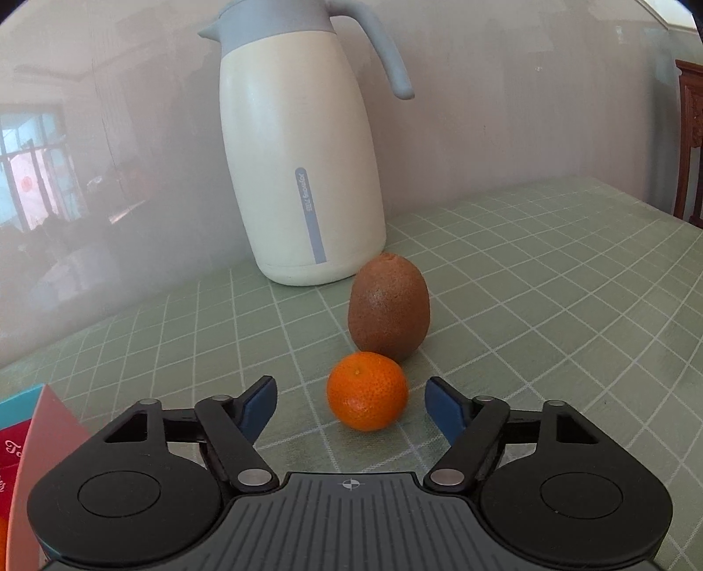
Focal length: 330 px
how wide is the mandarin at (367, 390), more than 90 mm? no
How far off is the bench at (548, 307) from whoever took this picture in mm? 204 mm
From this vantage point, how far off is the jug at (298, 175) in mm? 224 mm
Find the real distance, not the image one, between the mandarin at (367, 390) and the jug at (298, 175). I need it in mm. 162 mm
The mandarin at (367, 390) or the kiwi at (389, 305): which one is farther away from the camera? the kiwi
